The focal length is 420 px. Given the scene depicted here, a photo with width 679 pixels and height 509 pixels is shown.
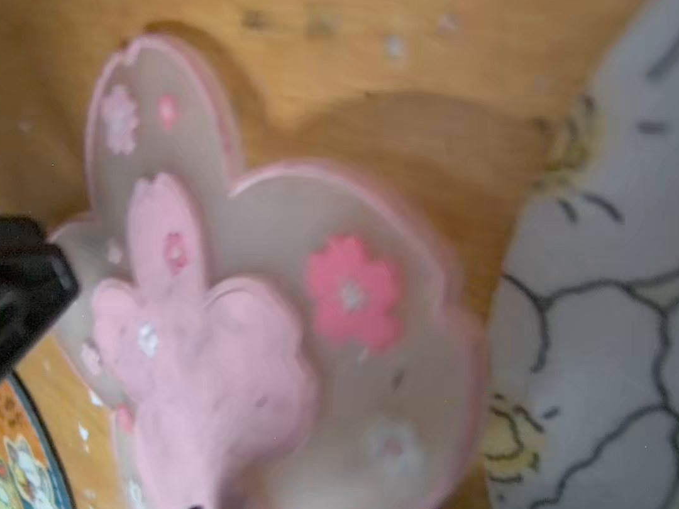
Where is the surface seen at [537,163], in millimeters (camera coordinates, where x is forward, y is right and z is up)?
(69, 29, 12)

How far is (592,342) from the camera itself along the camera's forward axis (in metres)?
0.070

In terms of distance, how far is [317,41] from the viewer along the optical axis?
3.12 inches

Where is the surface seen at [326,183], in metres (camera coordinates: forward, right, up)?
(0.081, -0.003, 0.012)

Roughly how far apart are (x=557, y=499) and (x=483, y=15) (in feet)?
0.246

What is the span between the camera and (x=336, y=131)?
0.081 metres

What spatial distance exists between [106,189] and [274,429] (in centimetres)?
7.8

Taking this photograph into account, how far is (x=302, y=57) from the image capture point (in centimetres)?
8.1

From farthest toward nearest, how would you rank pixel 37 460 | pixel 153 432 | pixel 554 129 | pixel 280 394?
1. pixel 37 460
2. pixel 153 432
3. pixel 280 394
4. pixel 554 129

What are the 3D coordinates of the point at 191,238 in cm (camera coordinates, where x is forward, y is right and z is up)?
(9.7, -3.5, 0.3)

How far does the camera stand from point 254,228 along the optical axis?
88mm

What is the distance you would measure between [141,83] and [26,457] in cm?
19.0

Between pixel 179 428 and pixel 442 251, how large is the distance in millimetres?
82

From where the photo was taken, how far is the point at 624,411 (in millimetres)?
70

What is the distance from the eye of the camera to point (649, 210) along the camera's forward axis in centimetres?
6.4

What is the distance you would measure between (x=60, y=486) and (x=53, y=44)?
0.563 feet

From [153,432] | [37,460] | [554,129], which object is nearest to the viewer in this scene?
[554,129]

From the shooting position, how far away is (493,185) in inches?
2.82

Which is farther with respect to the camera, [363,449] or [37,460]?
[37,460]

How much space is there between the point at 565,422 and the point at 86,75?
13.0 cm

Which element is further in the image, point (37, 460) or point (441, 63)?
point (37, 460)

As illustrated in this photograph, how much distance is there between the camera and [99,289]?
125 millimetres

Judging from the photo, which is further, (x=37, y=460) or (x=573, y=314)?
(x=37, y=460)
